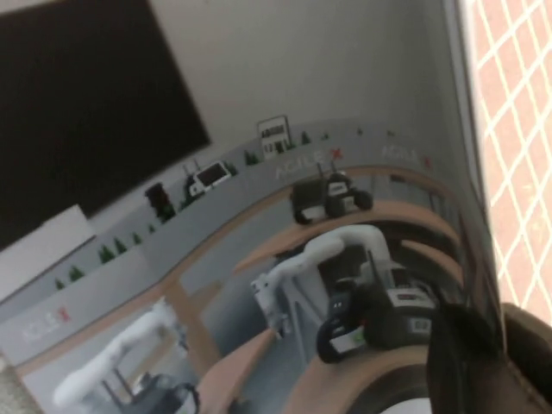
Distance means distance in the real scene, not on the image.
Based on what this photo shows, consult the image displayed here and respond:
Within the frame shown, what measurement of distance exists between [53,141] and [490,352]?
17.8 cm

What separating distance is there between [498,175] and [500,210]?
0.087 ft

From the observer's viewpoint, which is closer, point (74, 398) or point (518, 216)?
point (74, 398)

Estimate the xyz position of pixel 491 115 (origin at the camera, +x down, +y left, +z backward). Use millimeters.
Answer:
(-75, -166, -398)

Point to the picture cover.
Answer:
[285,260]

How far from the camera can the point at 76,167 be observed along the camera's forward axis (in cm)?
21.1

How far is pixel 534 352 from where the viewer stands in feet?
0.298

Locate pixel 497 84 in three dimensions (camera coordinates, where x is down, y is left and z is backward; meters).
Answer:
(-0.101, -0.175, -0.410)

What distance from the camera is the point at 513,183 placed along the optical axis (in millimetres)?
411

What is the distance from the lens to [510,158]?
412mm

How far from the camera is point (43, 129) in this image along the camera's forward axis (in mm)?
204

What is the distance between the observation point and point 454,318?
0.103 m

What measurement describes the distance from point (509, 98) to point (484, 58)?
4.4 cm

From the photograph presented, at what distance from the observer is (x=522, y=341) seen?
0.095m

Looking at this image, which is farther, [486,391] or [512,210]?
[512,210]

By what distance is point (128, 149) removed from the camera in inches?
8.70

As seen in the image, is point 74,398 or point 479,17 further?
point 479,17

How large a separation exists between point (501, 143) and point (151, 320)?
1.119 ft
